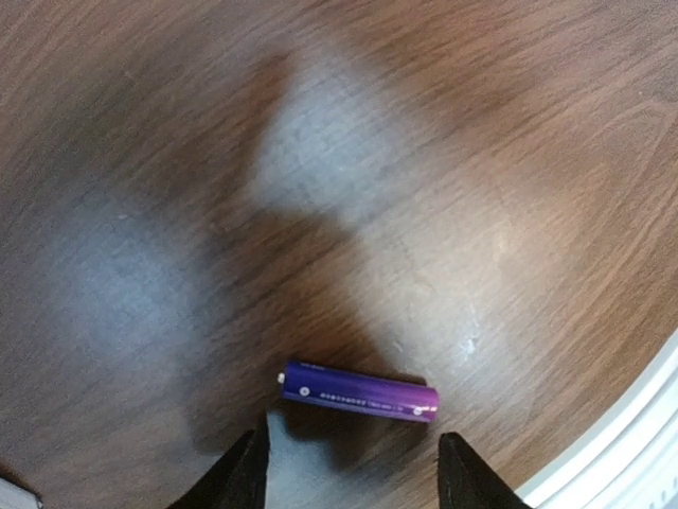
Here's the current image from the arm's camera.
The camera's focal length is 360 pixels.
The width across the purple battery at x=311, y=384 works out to 1.0cm.
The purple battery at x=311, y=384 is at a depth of 8.7cm.
